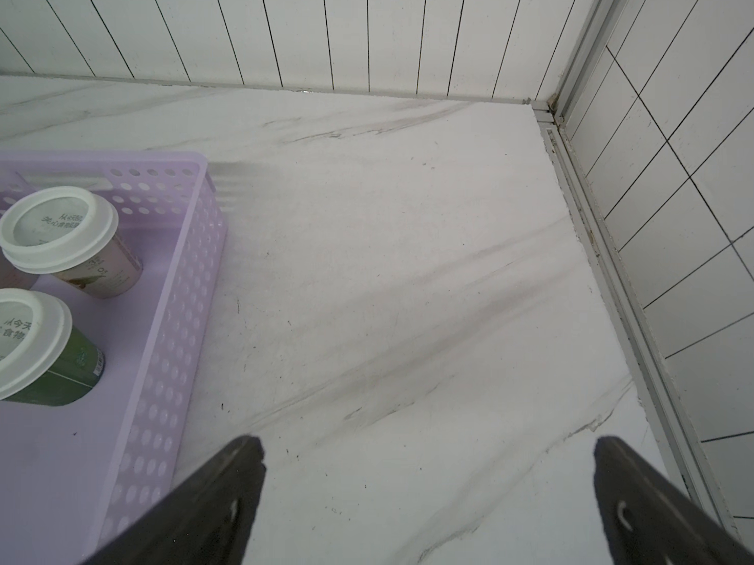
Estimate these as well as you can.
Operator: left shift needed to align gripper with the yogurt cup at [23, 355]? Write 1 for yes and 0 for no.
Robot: 1
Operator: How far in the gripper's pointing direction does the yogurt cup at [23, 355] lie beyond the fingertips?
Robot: 4.1 inches forward.
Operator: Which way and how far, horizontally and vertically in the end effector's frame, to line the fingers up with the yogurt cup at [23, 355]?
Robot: 10.1 inches left; 2.4 inches down.
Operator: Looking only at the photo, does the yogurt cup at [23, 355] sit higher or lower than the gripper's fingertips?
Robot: Higher.
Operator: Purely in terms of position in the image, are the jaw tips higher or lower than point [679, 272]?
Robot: Lower.
